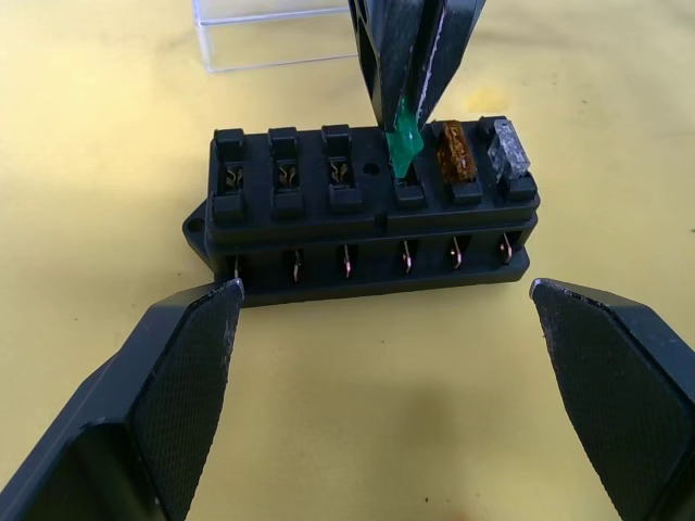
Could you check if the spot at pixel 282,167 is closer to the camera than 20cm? yep
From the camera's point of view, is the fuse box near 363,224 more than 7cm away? yep
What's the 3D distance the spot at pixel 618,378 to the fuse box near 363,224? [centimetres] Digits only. 7.5
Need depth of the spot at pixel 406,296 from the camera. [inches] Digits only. 5.8
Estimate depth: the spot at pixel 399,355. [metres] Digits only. 0.135
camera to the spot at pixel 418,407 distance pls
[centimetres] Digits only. 12.6
